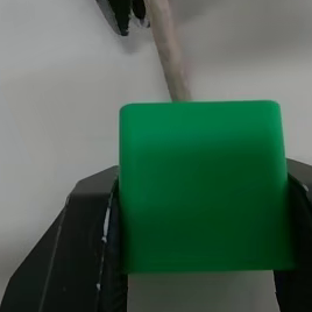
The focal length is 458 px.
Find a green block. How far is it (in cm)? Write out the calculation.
Position in the image: (202, 186)
Endpoints: (201, 101), (207, 271)
Apparent size = √((207 - 201)² + (271 - 101)²) = 170 px
Physical size ≈ 2.9 cm
Depth = focal length · physical size / apparent size = 458 · 2.9 / 170 = 7.8 cm
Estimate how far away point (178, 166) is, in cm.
7.8
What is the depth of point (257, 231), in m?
0.075
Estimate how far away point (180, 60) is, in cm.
10.3
